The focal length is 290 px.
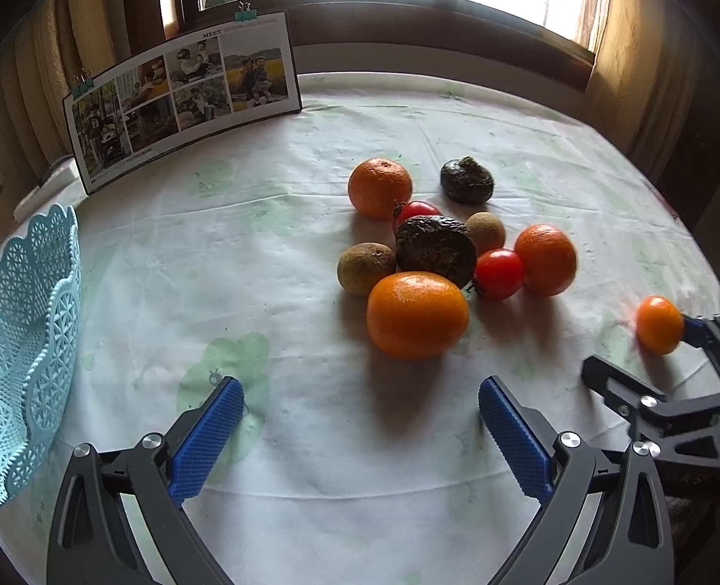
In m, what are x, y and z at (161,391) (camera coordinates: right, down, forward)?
(-0.094, 0.046, 0.107)

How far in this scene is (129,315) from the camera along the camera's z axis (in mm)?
130

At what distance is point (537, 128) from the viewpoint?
0.32 metres

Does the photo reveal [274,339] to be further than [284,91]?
No

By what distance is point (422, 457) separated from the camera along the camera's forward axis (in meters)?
0.10

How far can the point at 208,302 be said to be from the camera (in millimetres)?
136

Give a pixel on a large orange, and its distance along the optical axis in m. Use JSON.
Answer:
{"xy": [416, 315], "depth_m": 0.101}

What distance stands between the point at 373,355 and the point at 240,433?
66 millimetres

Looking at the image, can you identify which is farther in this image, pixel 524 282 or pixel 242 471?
pixel 524 282

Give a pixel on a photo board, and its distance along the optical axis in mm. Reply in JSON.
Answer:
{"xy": [183, 93], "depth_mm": 221}

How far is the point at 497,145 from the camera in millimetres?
254

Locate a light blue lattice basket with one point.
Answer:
(28, 320)

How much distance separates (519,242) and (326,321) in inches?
4.22

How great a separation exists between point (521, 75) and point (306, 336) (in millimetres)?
846

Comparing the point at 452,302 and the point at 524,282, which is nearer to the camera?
the point at 452,302

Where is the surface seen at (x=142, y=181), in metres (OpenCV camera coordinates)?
(-0.222, -0.115, 0.218)

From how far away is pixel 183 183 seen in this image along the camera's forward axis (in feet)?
0.68

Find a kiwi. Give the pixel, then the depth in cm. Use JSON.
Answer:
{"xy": [365, 268], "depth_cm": 12.6}

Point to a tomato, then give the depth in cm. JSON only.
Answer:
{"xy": [499, 272], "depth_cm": 12.8}

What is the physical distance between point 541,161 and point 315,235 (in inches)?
10.29

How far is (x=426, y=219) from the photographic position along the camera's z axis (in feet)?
0.40

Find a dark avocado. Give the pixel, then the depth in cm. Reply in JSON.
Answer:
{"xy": [435, 249], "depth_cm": 11.8}

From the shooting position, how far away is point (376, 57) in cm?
50.9
